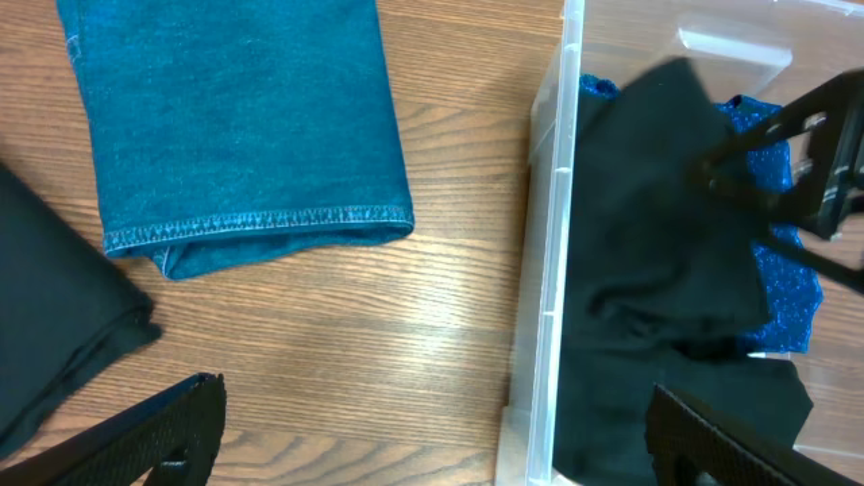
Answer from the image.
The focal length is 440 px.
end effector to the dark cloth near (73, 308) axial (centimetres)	18
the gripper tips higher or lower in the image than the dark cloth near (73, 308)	lower
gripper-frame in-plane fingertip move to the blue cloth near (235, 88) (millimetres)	left: 145; up: 34
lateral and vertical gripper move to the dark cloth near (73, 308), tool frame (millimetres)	left: 247; down: 98
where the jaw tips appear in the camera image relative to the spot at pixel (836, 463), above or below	above
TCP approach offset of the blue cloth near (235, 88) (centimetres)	26
